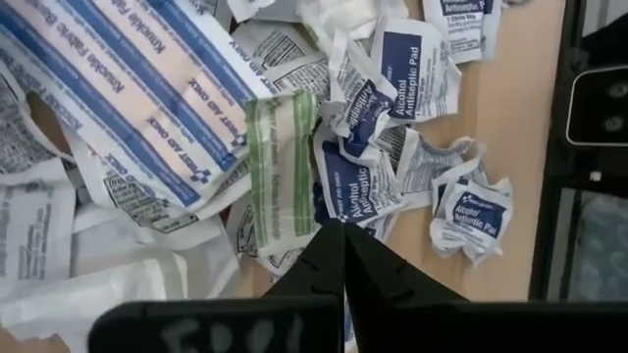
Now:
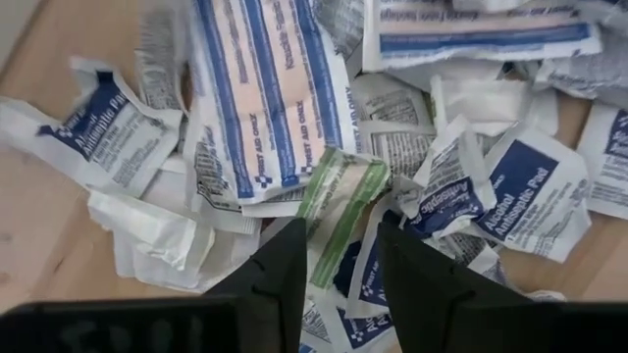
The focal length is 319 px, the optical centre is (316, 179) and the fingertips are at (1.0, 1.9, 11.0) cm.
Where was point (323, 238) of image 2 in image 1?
[288, 191]
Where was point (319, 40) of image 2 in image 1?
[175, 8]
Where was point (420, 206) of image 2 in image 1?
[348, 123]
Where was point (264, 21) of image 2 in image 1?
[101, 12]
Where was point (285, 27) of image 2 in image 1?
[130, 9]
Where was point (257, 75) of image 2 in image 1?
[130, 75]
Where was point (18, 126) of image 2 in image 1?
out of view
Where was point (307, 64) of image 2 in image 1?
[177, 38]
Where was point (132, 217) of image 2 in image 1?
[76, 300]
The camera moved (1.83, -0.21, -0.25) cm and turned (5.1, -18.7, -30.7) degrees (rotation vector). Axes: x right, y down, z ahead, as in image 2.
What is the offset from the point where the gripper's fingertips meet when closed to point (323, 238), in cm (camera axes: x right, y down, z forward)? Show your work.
In image 1: (288, 191)
Lens distortion: small
Without the rotation = (288, 191) rotated by (-5.1, 18.7, 30.7) degrees = (379, 231)
Parallax in x = 379 - 323 = 56 px
Pixels from centre = 379 - 316 = 63 px
Depth = (focal length * move right - pixels from centre * move ahead) / parallax = (319 * 1.83 - 63 * (-0.25)) / 56 = (583.77 - (-15.75)) / 56 = 599.52 / 56 = 10.7 cm
Right of the camera = (x - centre x) * depth / focal length = (323 - 316) * 10.7 / 319 = 0.2 cm
Down from the camera = (y - centre y) * depth / focal length = (238 - 179) * 10.7 / 319 = 2.0 cm
From the fingertips = (right, down, depth) - fingertips = (0.2, 2.0, 10.7) - (1.0, 1.9, 11.0) = (-0.8, 0.1, -0.3) cm
Between the fingers? yes
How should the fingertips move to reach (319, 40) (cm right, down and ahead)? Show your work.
In image 1: (175, 8)
Lens distortion: small
Without the rotation = (175, 8) rotated by (-5.1, 18.7, 30.7) degrees = (375, 30)
Parallax in x = 375 - 319 = 56 px
Pixels from centre = 375 - 316 = 59 px
Depth = (focal length * move right - pixels from centre * move ahead) / parallax = (319 * 1.83 - 59 * (-0.25)) / 56 = (583.77 - (-14.75)) / 56 = 598.52 / 56 = 10.7 cm
Right of the camera = (x - centre x) * depth / focal length = (319 - 316) * 10.7 / 319 = 0.1 cm
Down from the camera = (y - centre y) * depth / focal length = (40 - 179) * 10.7 / 319 = -4.7 cm
From the fingertips = (right, down, depth) - fingertips = (0.1, -4.7, 10.7) - (1.0, 1.9, 11.0) = (-0.9, -6.6, -0.3) cm
Between the fingers? no
